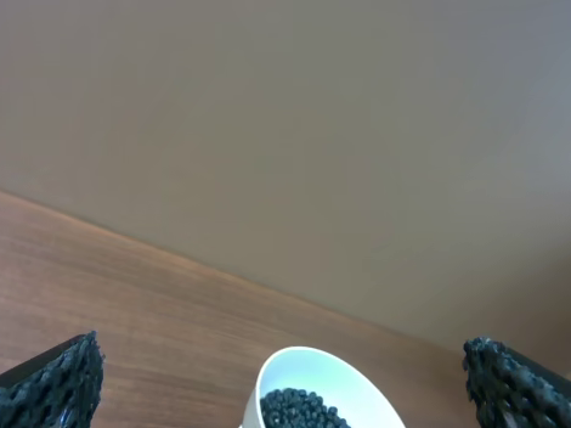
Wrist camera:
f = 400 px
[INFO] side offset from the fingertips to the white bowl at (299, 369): right: 6mm
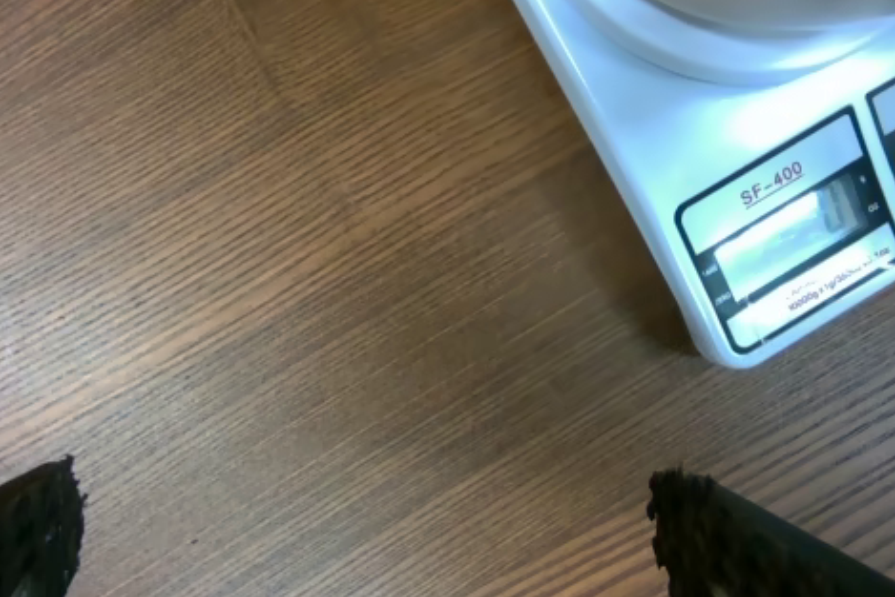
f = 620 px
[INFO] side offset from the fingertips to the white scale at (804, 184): right: 134mm
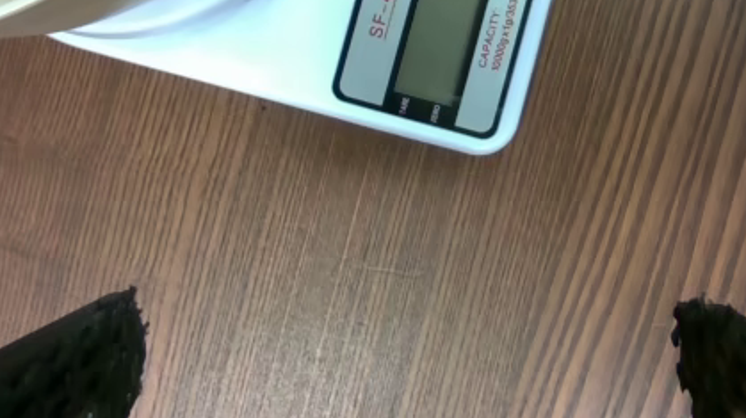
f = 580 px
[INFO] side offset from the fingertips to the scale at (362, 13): left: 20mm
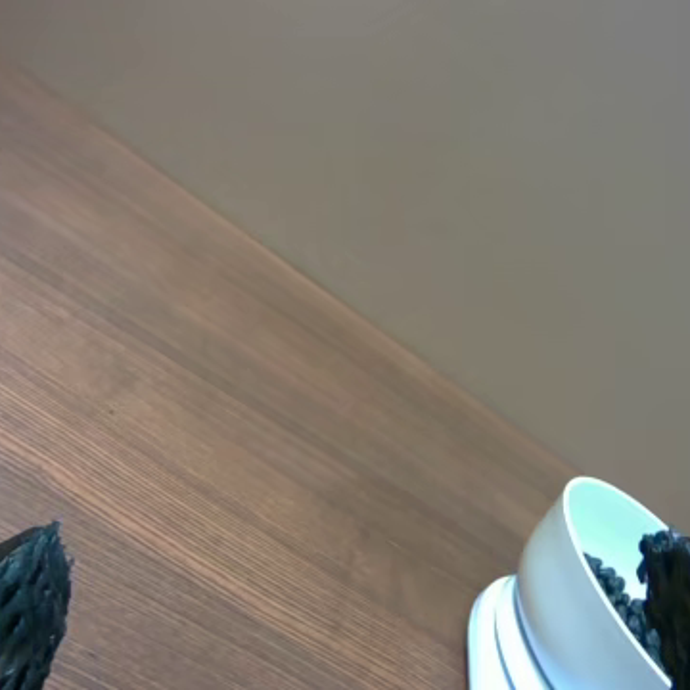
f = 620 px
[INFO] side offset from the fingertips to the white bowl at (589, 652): right: 103mm
